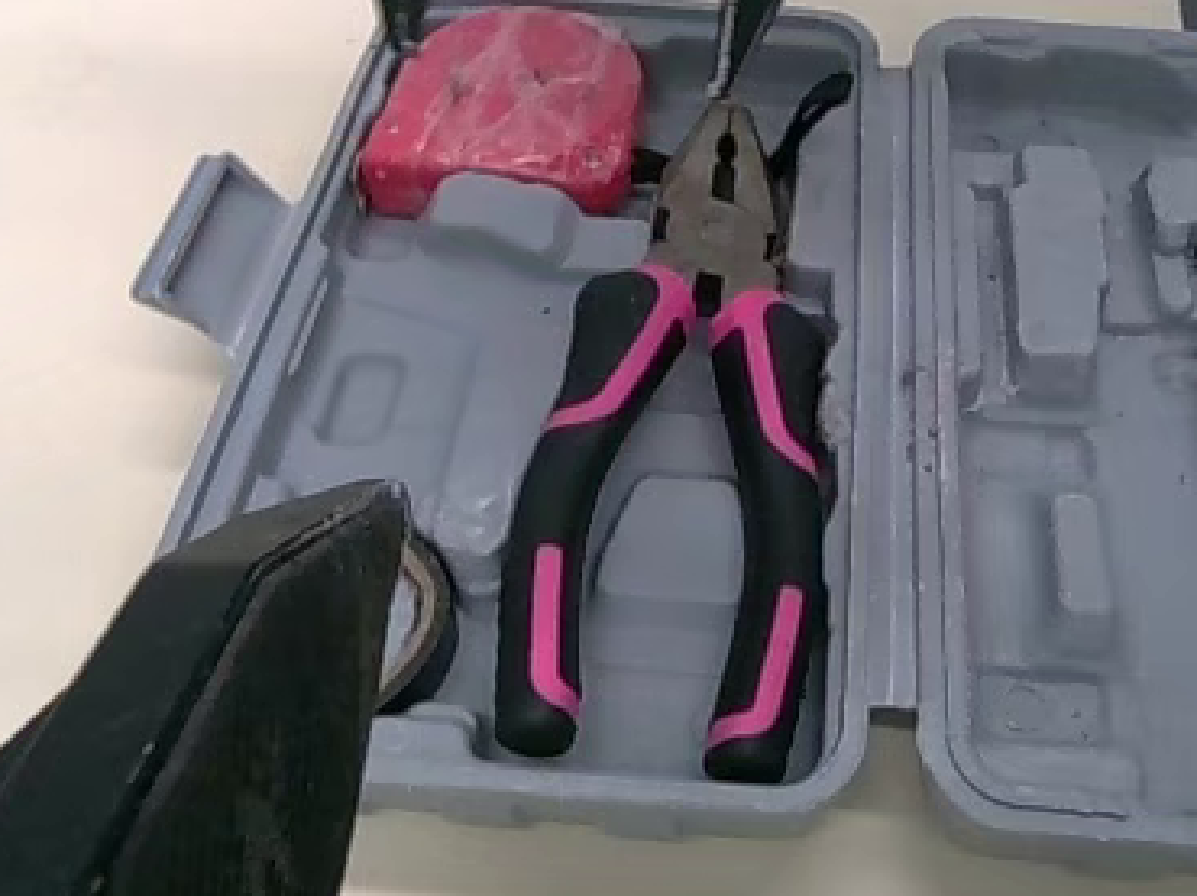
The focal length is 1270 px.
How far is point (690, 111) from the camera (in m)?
0.30
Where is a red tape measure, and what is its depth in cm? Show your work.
Position in the image: (503, 108)
Edges: (380, 113), (642, 113)
Span in the image = 642 − 380 = 262 px
True span ≈ 5.9 cm
Distance from the camera = focal length × true span / span in the image = 1270 × 5.9 / 262 = 28.6 cm
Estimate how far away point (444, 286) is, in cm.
26.4
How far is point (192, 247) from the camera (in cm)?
24.3
